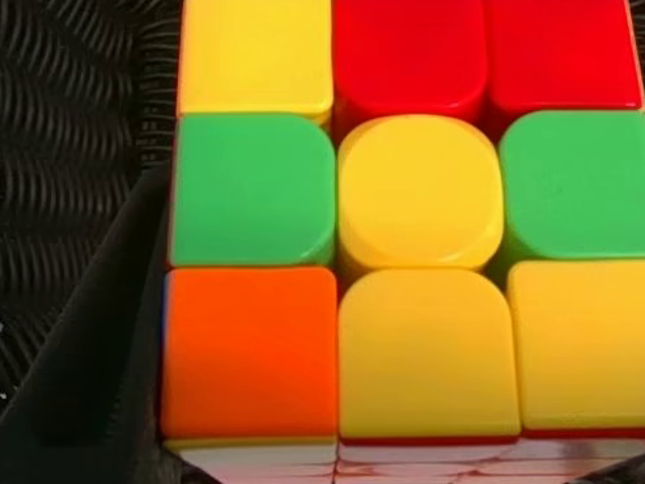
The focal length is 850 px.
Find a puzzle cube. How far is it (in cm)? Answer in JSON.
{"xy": [416, 161], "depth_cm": 10.1}
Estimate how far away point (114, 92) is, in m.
0.300
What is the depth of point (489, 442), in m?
0.091
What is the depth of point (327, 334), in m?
0.093
